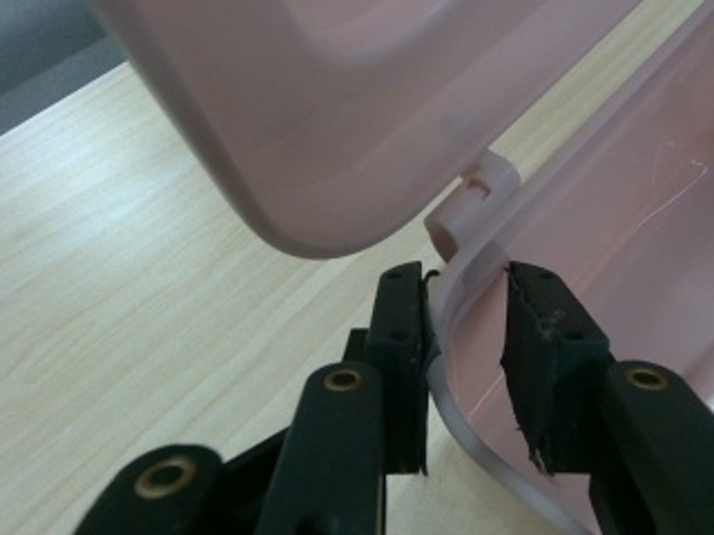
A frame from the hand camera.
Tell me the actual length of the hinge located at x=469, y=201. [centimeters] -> 1.8 cm
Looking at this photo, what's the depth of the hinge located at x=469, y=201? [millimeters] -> 76 mm
